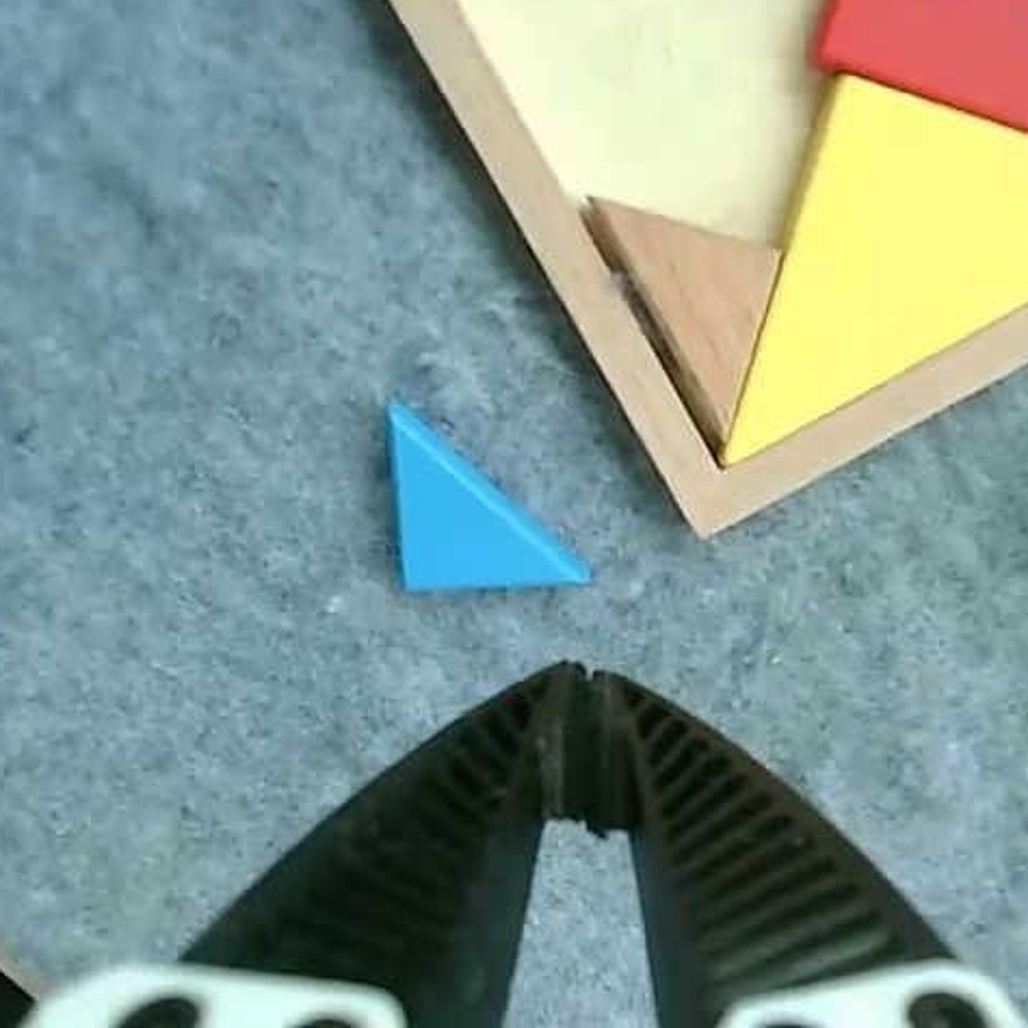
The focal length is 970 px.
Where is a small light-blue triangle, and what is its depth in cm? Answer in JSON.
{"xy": [462, 520], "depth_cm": 17.5}
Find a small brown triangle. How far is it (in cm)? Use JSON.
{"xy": [697, 293], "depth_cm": 16.5}
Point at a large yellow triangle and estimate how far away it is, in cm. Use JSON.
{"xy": [933, 226], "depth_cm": 16.4}
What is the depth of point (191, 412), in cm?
17.5
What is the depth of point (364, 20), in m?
0.162
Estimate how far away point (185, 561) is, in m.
0.183
